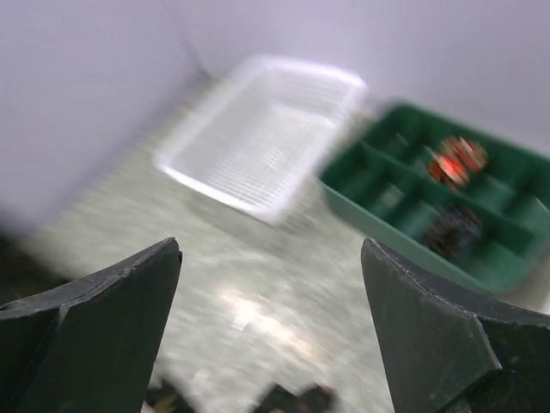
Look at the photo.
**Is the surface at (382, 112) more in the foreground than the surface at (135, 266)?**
No

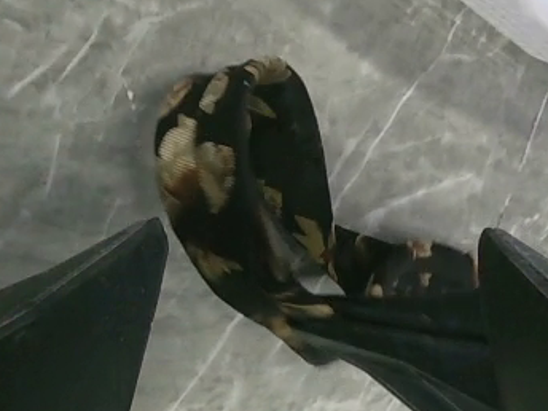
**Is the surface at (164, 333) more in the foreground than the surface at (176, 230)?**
No

